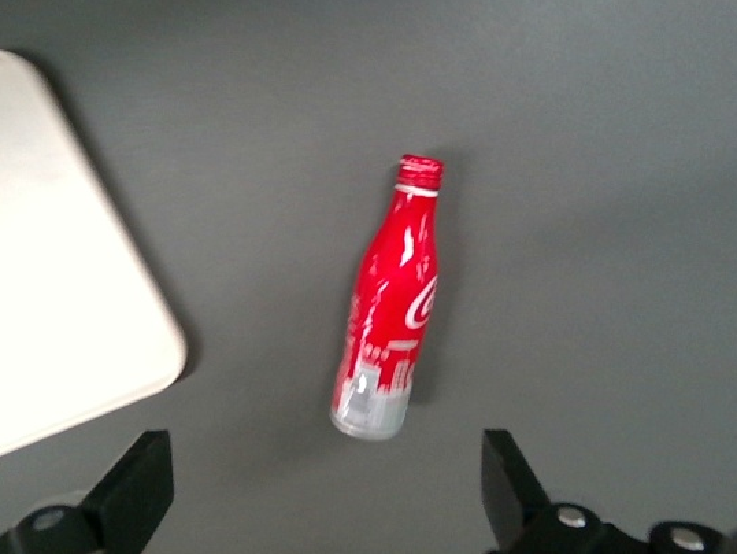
Question: Camera-to-coke bottle at 389,306 range (centimetres)? Just the number.
Answer: 33.2

Question: How far off is the point at 633,354 from whoever took this picture (centimetres)? Just the number.
Answer: 37.9

Question: Depth of the pale beige tray at 21,273 from the viewer (centimetres)? Just the number.
Answer: 38.1

